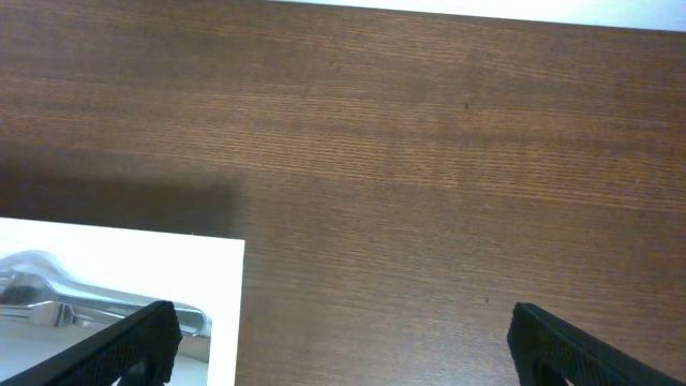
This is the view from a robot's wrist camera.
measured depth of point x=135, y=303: 28.4 cm
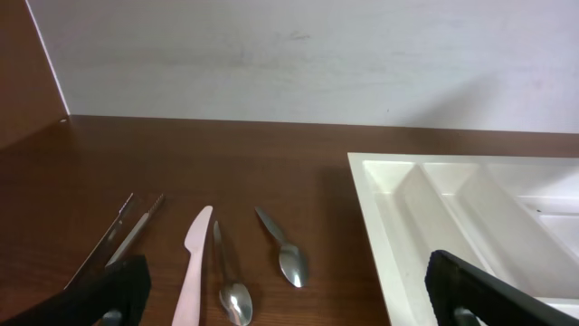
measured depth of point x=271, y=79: 57.8 cm
